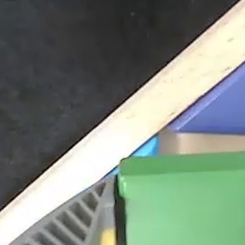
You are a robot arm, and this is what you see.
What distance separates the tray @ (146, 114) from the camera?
13.2 centimeters
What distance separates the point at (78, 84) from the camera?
13.5 centimeters
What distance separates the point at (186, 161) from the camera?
11.4 centimeters
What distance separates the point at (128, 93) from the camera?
13.4 centimeters
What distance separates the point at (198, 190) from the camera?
11.2 centimeters
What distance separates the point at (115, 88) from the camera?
13.4 centimeters
